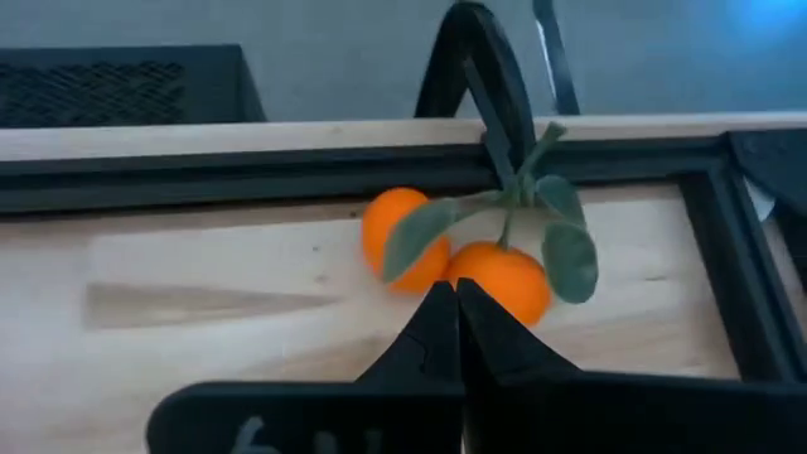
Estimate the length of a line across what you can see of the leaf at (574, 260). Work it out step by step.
Physical span: about 2.1 cm
Edge pixels: (545, 265), (595, 258)
Apparent span = sqrt((595 - 545)^2 + (265 - 258)^2) = 50 px
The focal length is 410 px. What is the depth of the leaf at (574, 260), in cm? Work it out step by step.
Distance from the camera = focal length * physical span / apparent span = 410 * 2.1 / 50 = 17.2 cm
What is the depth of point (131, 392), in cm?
16.3
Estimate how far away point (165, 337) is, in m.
0.171
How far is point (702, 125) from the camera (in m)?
0.223
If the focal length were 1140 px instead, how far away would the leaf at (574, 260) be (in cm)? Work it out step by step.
Distance from the camera = focal length * physical span / apparent span = 1140 * 2.1 / 50 = 47.9 cm
